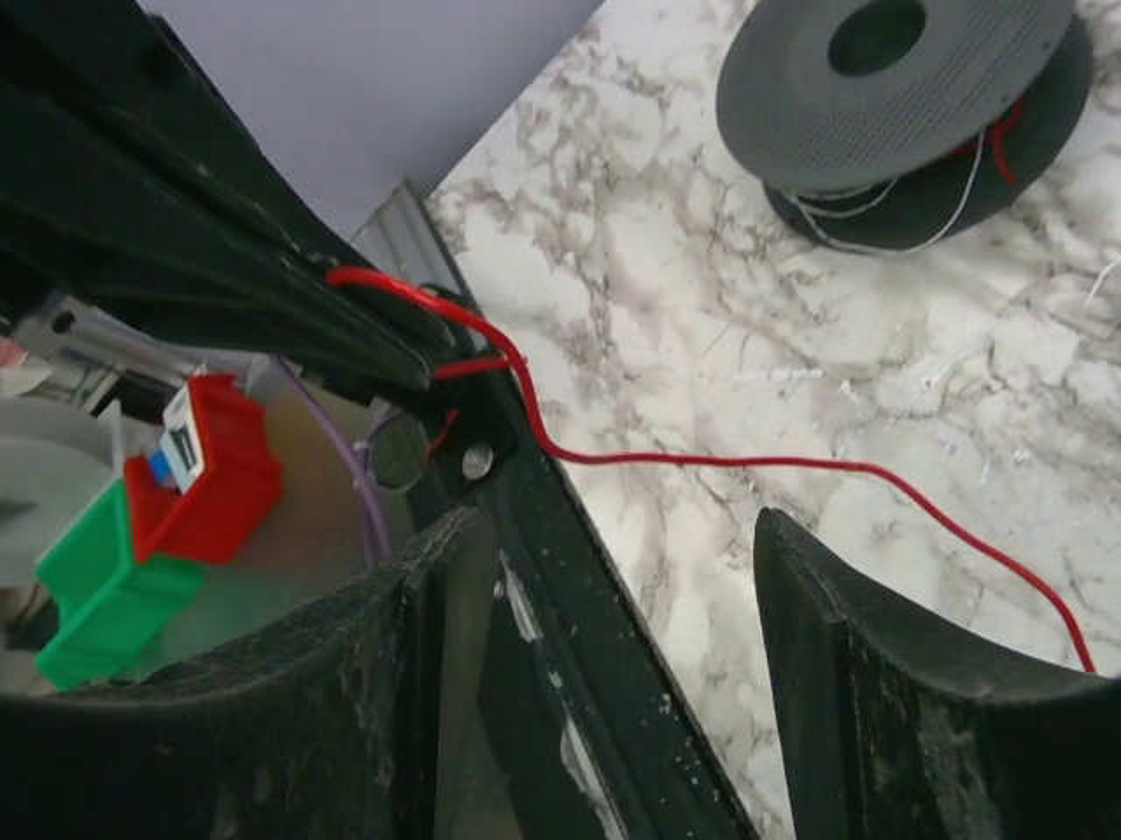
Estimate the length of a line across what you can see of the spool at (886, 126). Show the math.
Actual size ≈ 19.4 cm
Edge pixels: (719, 126), (1074, 126)
Apparent size = 1074 - 719 = 355 px
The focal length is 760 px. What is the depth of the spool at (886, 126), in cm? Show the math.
Distance from the camera = focal length · actual size / apparent size = 760 · 19.4 / 355 = 41.5 cm
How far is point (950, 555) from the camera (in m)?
0.366
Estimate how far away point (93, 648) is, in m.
0.710
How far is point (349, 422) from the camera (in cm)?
69.2
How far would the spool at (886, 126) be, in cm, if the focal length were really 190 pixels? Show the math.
Distance from the camera = focal length · actual size / apparent size = 190 · 19.4 / 355 = 10.4 cm
